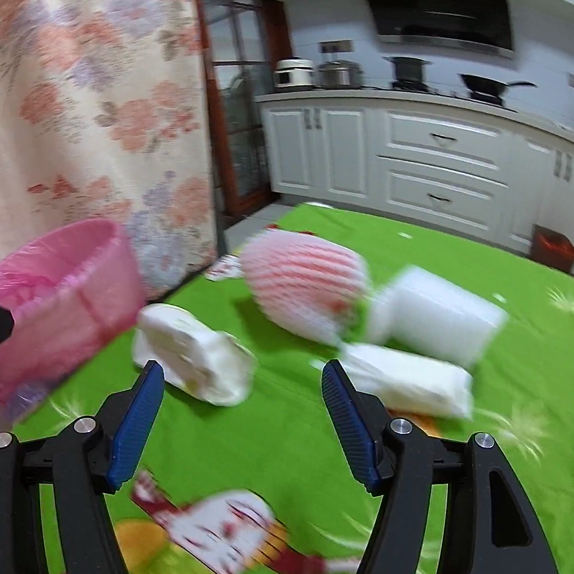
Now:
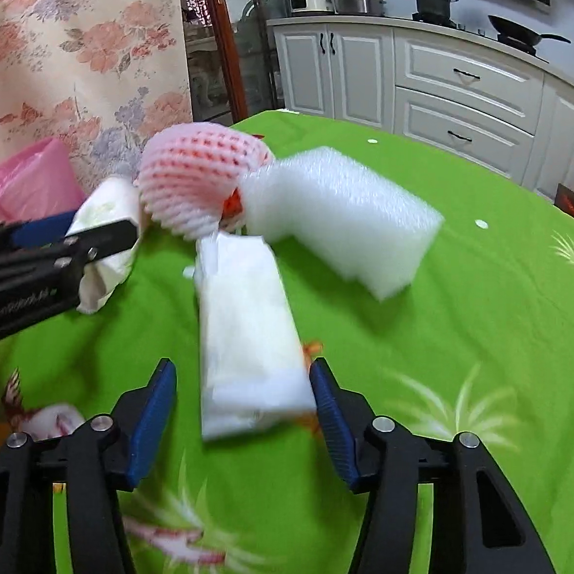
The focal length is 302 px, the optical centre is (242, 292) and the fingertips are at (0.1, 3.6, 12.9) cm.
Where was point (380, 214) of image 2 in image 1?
[475, 319]
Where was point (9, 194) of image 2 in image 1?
[92, 282]
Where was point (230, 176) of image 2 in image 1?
[345, 287]
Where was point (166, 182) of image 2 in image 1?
[288, 291]
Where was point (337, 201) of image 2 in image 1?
[443, 312]
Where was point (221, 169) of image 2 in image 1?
[337, 280]
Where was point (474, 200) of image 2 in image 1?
[489, 278]
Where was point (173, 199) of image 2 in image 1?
[295, 305]
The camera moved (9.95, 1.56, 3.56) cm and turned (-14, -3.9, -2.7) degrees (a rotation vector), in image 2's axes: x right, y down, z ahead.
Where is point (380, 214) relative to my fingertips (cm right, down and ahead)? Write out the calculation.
Same point in image 1: (475, 319)
Lens distortion: too large to triangulate
Estimated depth ≈ 11.5 cm
Right of the camera ≈ 5.9 cm
Down from the camera ≈ -3.3 cm
From the fingertips = (right, down, depth) - fingertips = (5.9, -3.3, 11.5) - (0.1, 3.6, 12.9) = (5.8, -6.9, -1.4) cm
Between the fingers? no
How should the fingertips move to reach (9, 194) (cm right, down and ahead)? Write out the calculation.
Same point in image 1: (92, 282)
Lens distortion: too large to triangulate
Estimated depth ≈ 20.3 cm
Right of the camera ≈ -21.2 cm
Down from the camera ≈ -8.9 cm
From the fingertips = (right, down, depth) - fingertips = (-21.2, -8.9, 20.3) - (0.1, 3.6, 12.9) = (-21.3, -12.5, 7.4) cm
Between the fingers? no
